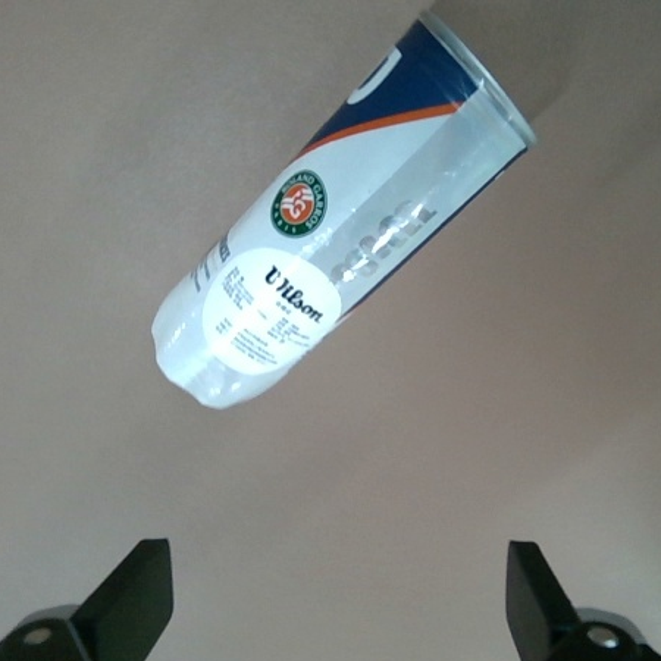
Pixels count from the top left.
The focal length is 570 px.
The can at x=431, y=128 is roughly 6.7 centimeters across.
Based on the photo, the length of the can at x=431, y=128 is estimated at 20.6 centimeters.
